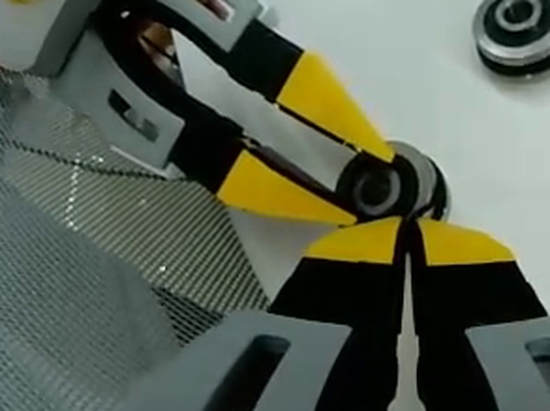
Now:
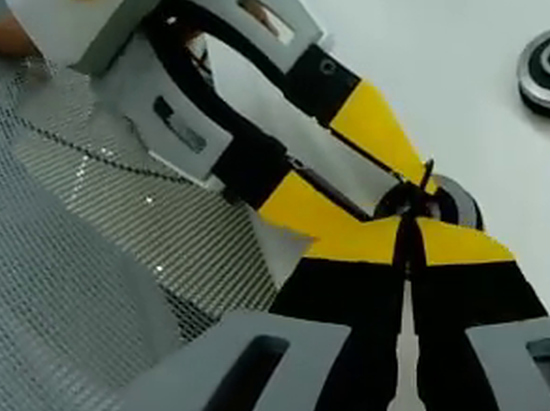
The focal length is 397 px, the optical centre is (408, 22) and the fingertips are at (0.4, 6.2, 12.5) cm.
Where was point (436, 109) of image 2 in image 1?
[393, 73]
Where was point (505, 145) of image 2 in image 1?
[466, 105]
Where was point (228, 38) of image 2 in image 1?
[174, 24]
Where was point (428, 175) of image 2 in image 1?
[384, 142]
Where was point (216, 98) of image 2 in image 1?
[175, 87]
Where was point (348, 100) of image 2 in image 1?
[292, 73]
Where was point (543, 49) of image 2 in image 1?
[498, 5]
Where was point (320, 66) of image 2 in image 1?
[262, 41]
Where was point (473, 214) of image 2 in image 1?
[434, 179]
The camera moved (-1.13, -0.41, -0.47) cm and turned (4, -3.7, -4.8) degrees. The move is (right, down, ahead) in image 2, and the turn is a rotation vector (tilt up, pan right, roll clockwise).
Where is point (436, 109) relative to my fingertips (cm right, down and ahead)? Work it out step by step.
Same point in image 1: (393, 73)
Lens distortion: small
With the camera's turn undone = (393, 73) rotated by (-4, 3.7, 4.8) degrees = (413, 101)
Shift in x = 413 − 436 = -23 px
Pixels from centre = 413 − 408 = 5 px
Depth = (focal length × move right − pixels from centre × move ahead) / shift = (397 × (-1.13) − 5 × (-0.47)) / (-23) = (-448.61 − (-2.35)) / (-23) = -446.26 / (-23) = 19.4 cm
Right of the camera ≈ 1.4 cm
Down from the camera ≈ 4.4 cm
From the fingertips = (right, down, depth) − fingertips = (1.4, 4.4, 19.4) − (0.4, 6.2, 12.5) = (1.0, -1.8, 6.9) cm
Would closing now pinch that exact spot? no
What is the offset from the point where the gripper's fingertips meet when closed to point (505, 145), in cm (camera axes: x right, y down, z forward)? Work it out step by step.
Same point in image 1: (466, 105)
Lens distortion: too large to triangulate
Estimated depth ≈ 16.1 cm
Right of the camera ≈ 4.2 cm
Down from the camera ≈ 5.3 cm
From the fingertips = (right, down, depth) − fingertips = (4.2, 5.3, 16.1) − (0.4, 6.2, 12.5) = (3.8, -0.9, 3.6) cm
Would closing now pinch that exact spot? no
